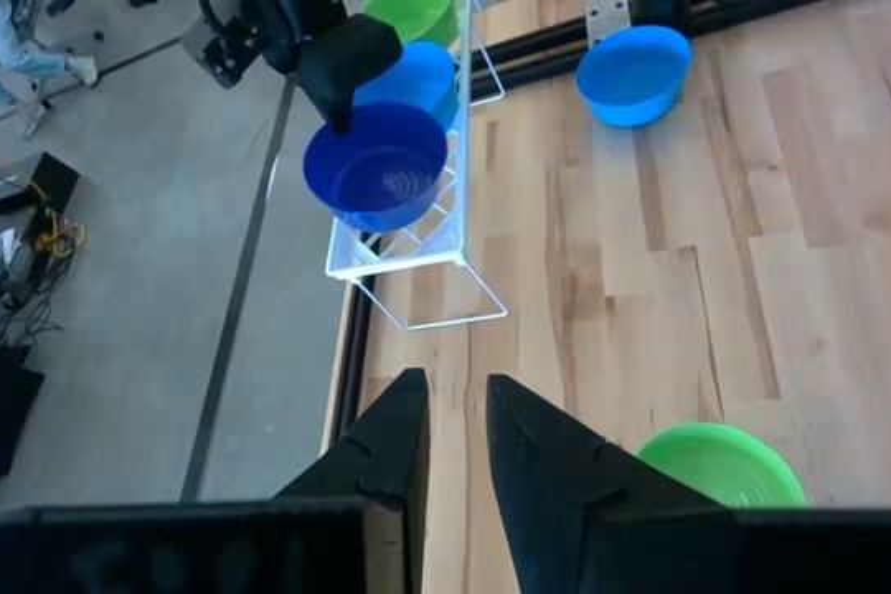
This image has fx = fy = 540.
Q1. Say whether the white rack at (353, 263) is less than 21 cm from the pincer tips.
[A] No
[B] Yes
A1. [A] No

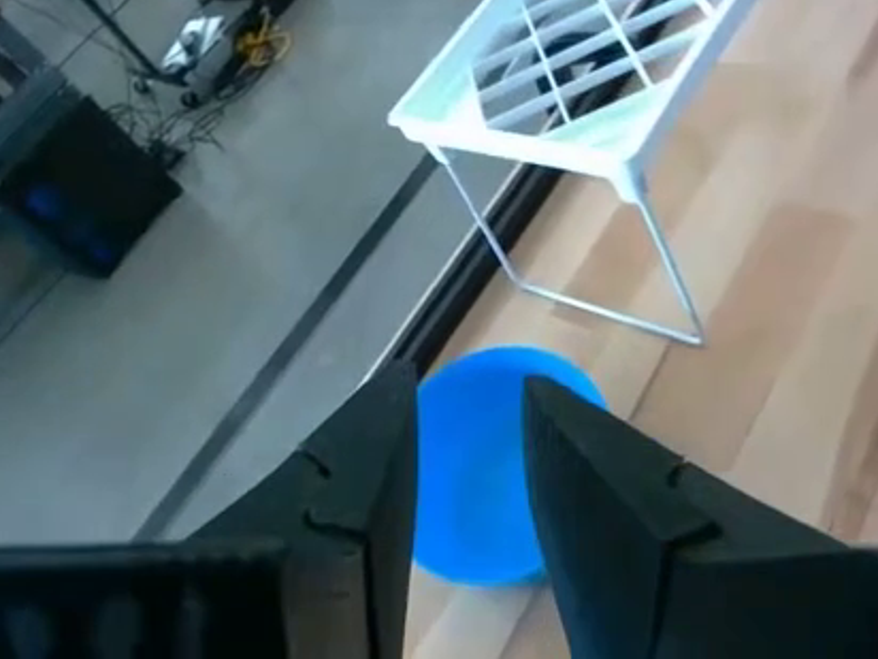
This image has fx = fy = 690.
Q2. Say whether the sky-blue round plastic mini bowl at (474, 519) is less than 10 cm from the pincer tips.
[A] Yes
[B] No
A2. [B] No

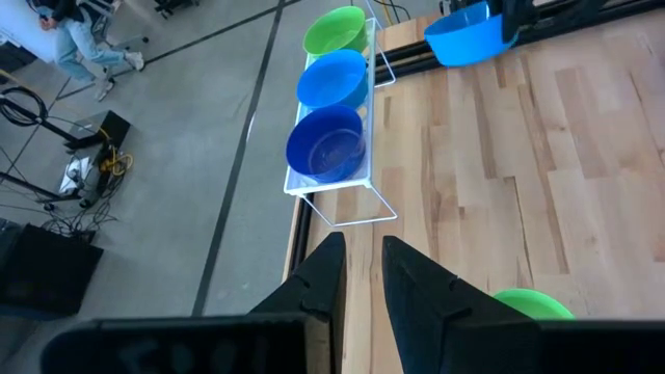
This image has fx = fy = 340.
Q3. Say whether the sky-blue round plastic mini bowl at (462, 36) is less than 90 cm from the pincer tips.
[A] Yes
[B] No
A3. [A] Yes

